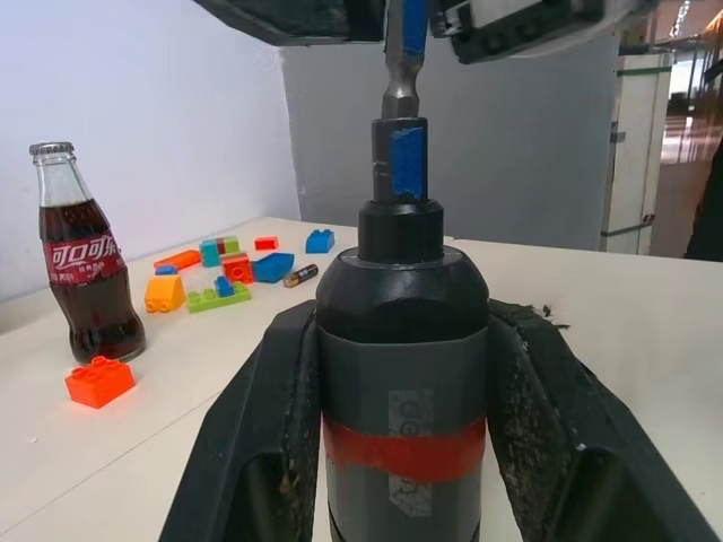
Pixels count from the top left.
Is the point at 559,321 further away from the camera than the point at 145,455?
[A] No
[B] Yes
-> [B] Yes
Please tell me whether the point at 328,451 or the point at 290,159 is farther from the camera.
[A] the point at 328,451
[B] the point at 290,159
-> [B] the point at 290,159
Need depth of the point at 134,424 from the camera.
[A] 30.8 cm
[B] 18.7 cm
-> [A] 30.8 cm
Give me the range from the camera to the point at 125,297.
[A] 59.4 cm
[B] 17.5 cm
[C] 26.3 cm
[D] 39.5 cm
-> [D] 39.5 cm
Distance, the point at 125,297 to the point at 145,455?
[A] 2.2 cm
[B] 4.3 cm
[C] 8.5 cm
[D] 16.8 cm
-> [D] 16.8 cm
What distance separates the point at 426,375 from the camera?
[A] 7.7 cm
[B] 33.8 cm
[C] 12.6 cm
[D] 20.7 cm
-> [A] 7.7 cm
